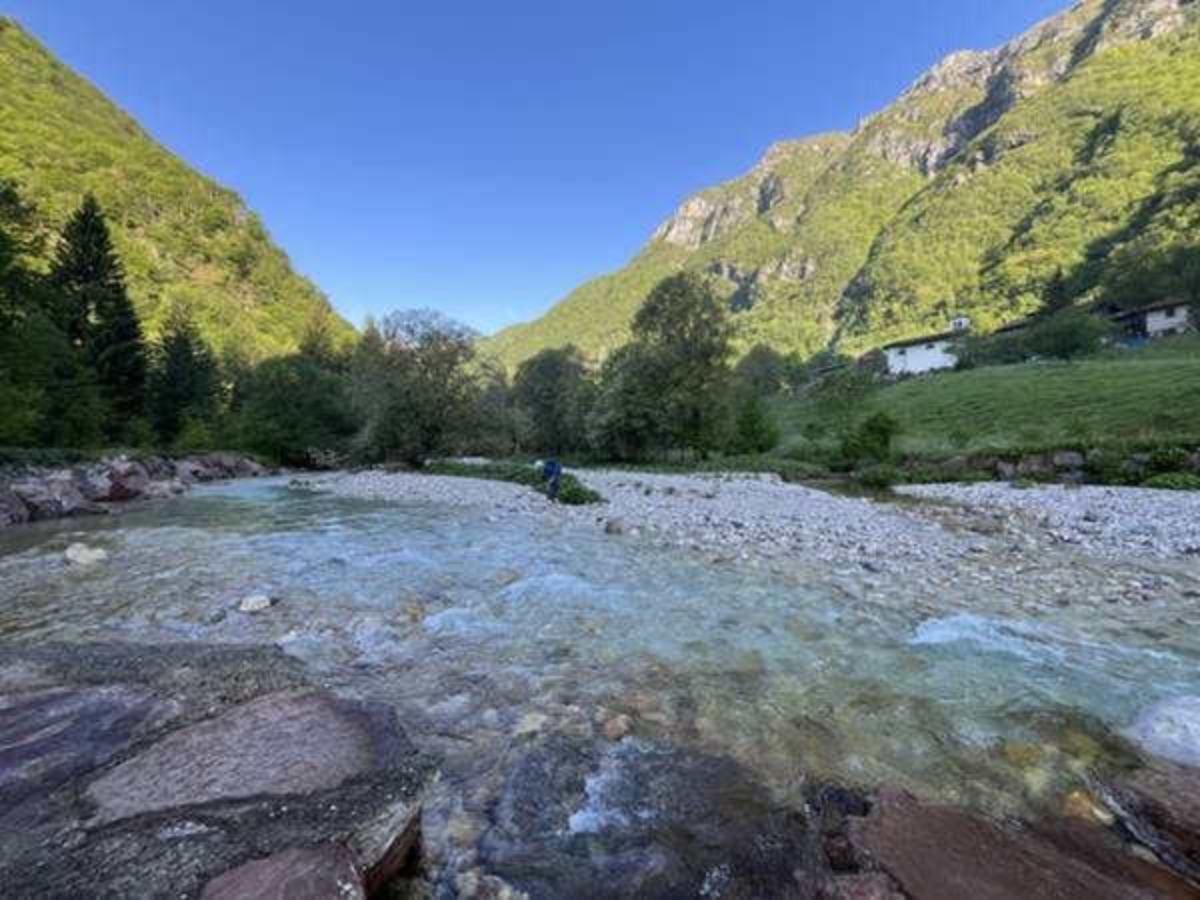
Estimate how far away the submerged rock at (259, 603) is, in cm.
530.7
